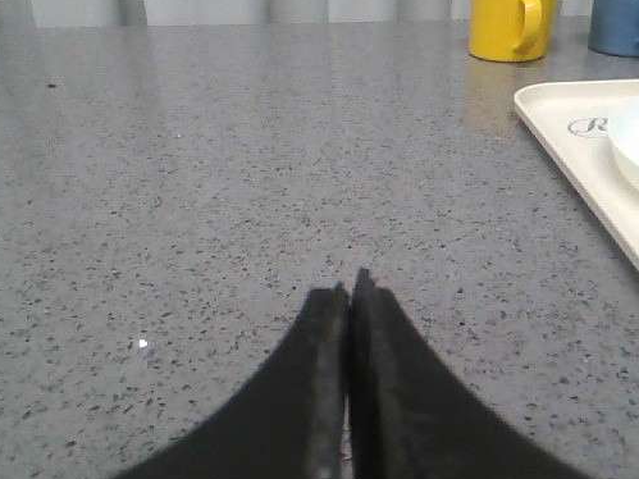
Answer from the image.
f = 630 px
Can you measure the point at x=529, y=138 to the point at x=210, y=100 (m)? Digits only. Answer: 0.232
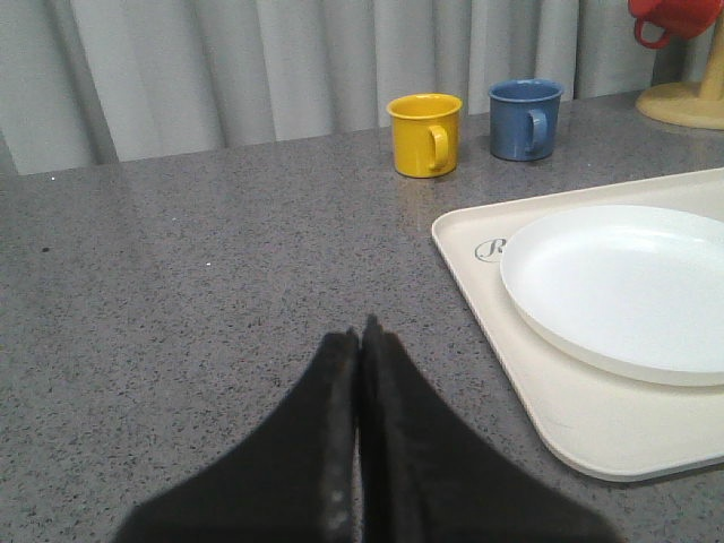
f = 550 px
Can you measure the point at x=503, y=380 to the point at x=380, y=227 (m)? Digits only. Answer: 0.211
